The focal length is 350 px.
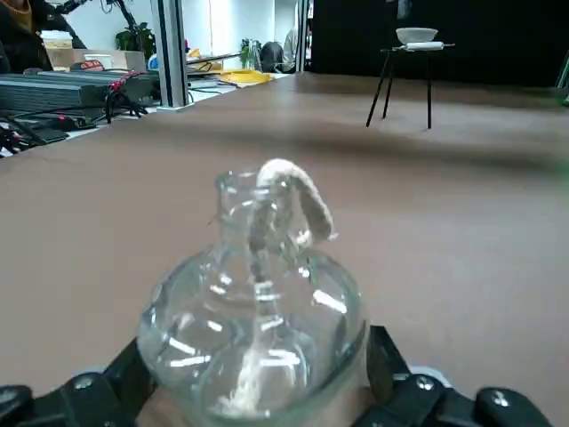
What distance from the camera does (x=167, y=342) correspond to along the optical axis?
0.119m

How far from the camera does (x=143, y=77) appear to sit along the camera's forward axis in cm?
72.3

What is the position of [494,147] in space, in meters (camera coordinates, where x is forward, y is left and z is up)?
(0.520, -0.317, 0.108)

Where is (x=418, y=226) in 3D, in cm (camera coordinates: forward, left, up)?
(27.9, -10.7, -0.6)

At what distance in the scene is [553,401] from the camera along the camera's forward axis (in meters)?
0.143

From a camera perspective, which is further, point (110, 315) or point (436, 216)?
point (436, 216)

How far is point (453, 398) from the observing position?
9.5 cm

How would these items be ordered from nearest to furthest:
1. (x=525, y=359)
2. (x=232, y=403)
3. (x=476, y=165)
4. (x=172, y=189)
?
(x=232, y=403) → (x=525, y=359) → (x=172, y=189) → (x=476, y=165)

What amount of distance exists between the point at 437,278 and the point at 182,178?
25.8 centimetres

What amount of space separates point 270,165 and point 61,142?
0.470 meters

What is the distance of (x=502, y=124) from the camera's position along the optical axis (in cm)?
69.5

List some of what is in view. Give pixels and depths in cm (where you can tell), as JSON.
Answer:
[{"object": "clay triangle", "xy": [423, 45], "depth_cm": 55.3}, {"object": "glass alcohol lamp", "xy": [253, 329]}]

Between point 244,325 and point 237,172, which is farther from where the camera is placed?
point 237,172

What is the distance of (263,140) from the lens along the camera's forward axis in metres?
0.510

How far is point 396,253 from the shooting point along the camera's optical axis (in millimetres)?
242

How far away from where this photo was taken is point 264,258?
12.2 cm

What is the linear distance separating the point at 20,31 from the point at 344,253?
192.1 centimetres

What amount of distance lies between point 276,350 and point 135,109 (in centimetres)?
65.0
